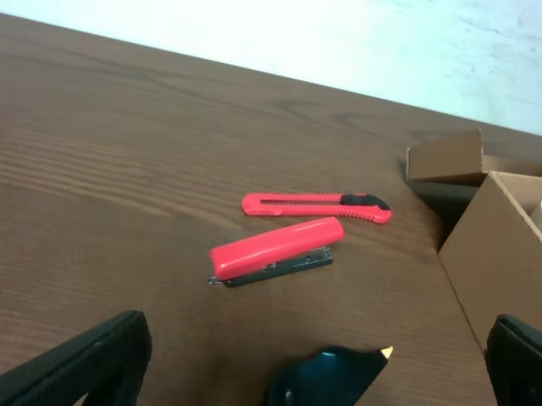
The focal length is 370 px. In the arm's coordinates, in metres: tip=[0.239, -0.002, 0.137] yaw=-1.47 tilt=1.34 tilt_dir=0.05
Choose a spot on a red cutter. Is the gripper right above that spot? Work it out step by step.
Red cutter: pixel (360, 206)
Going straight down, the gripper lands: below the picture
Error right in the picture ≈ 0.073 m
Error up in the picture ≈ 0.225 m
Picture right, in the arm's axes = (cos(yaw), sin(yaw)) = (cos(-1.47), sin(-1.47)) = (0.101, -0.995)
Picture up, in the arm's axes = (-sin(yaw), cos(yaw)) = (0.995, 0.101)
Move = error right × picture right + error up × picture up = 0.073 × (0.101, -0.995) + 0.225 × (0.995, 0.101) = (0.231, -0.050) m
Target = tip + move = (0.239, -0.002) + (0.231, -0.050) = (0.470, -0.052) m
Distance to move = √(0.231² + (-0.050)²) = 0.236 m
Lined up (within 0.02 m)? 0.236 ≥ 0.02, so no
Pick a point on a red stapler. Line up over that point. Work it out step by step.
Red stapler: pixel (260, 258)
Going straight down, the gripper lands: below the picture
Error right in the picture ≈ -0.015 m
Error up in the picture ≈ 0.126 m
Picture right, in the arm's axes = (cos(yaw), sin(yaw)) = (cos(-1.47), sin(-1.47)) = (0.101, -0.995)
Picture up, in the arm's axes = (-sin(yaw), cos(yaw)) = (0.995, 0.101)
Move = error right × picture right + error up × picture up = -0.015 × (0.101, -0.995) + 0.126 × (0.995, 0.101) = (0.124, 0.028) m
Target = tip + move = (0.239, -0.002) + (0.124, 0.028) = (0.363, 0.026) m
Distance to move = √(0.124² + 0.028²) = 0.127 m
Lined up to begin with (within 0.02 m)? 0.127 ≥ 0.02, so no
